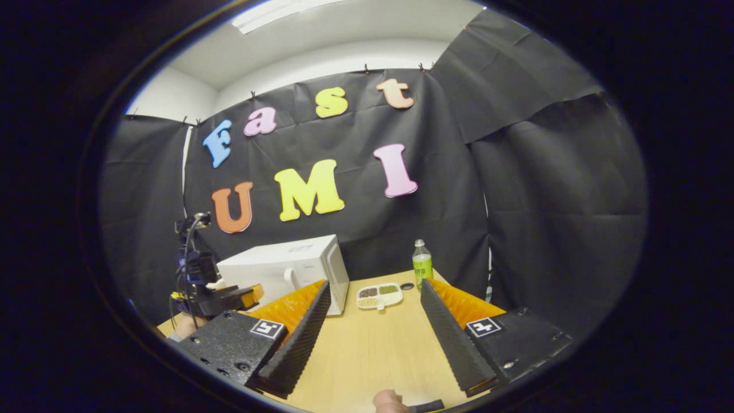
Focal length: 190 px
Depth estimate for the food tray at (379, 296), please. Answer in a sentence. The depth is 23.9 in.
How far away from the viewer does the point at (467, 244) sit? Tell me briefly. Close to 34.2 in.
Measure the straight-line distance from the food tray at (379, 296) to the point at (339, 199). Tell me briefly. About 22.6 in, straight-line.
Estimate the extra distance from the camera to the point at (390, 108) compared with the point at (268, 293). Answer in a sentence. My estimate is 16.3 in.
